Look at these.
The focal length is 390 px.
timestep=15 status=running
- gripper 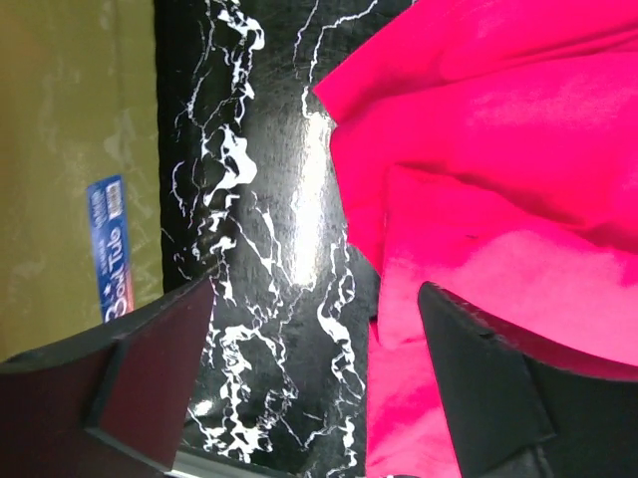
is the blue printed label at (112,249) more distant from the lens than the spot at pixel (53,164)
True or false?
True.
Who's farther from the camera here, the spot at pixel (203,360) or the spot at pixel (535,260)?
spot at pixel (203,360)
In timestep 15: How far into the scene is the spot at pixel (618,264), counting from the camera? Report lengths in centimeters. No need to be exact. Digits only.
18
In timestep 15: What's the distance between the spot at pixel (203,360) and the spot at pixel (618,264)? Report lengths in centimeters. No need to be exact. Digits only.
30
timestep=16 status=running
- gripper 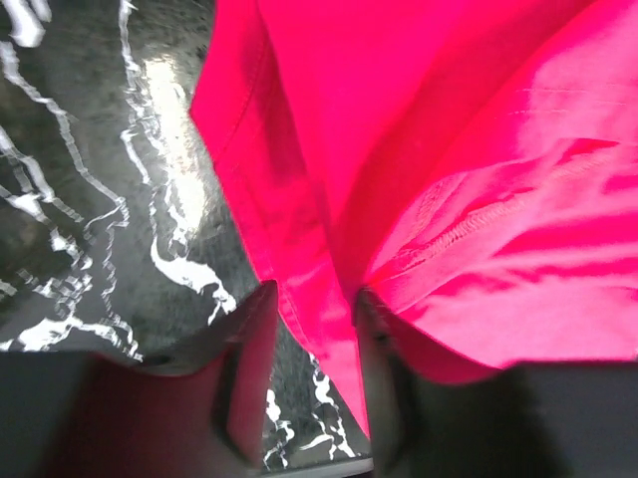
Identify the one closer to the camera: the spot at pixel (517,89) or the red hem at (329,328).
spot at pixel (517,89)
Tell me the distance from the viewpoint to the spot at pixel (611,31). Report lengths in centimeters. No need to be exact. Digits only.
14
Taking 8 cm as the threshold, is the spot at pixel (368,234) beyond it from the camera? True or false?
True.
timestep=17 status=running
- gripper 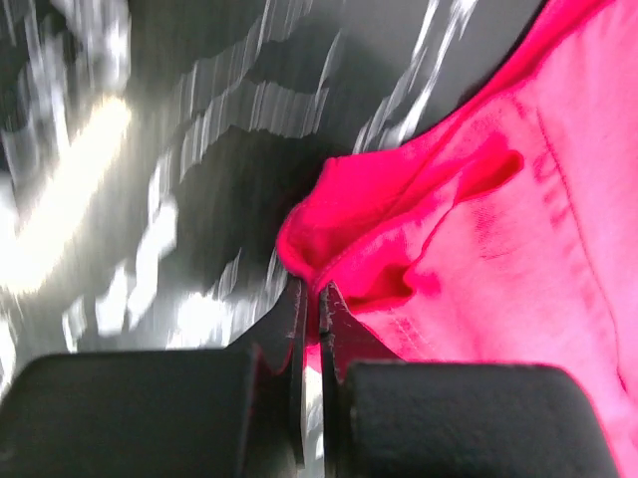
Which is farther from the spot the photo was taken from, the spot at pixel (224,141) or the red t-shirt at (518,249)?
red t-shirt at (518,249)
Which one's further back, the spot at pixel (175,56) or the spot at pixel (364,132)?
spot at pixel (364,132)
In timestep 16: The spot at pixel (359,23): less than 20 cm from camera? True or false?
True.
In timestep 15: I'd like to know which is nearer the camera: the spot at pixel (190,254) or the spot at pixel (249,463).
spot at pixel (190,254)
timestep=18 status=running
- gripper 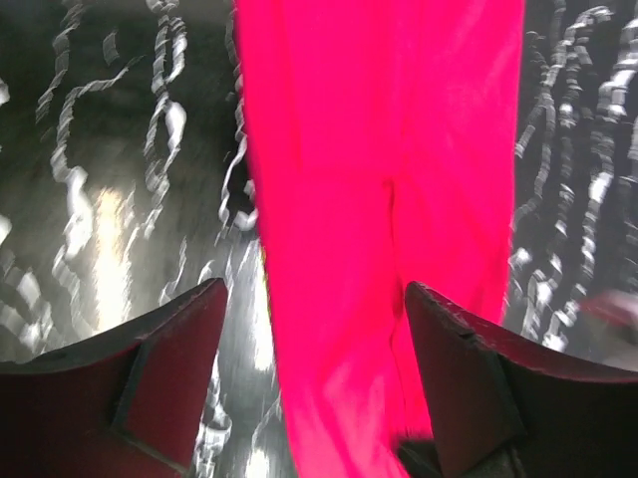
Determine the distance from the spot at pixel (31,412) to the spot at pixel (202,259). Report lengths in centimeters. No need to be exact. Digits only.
22
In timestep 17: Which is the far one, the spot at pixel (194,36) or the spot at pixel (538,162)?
spot at pixel (538,162)
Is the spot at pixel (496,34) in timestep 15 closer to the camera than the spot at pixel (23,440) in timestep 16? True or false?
False.
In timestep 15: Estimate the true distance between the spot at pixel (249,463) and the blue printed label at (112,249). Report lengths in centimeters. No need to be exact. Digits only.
27
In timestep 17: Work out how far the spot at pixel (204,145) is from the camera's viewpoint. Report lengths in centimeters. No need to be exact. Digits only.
14
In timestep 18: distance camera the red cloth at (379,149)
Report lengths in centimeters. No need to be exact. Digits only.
28
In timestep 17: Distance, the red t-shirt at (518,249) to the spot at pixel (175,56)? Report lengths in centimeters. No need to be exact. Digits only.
16
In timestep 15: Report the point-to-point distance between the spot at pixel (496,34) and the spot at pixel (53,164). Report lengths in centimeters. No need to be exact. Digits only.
22
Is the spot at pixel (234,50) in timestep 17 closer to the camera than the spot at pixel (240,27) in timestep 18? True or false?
True.
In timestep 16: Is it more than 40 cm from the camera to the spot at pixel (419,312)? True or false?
False.
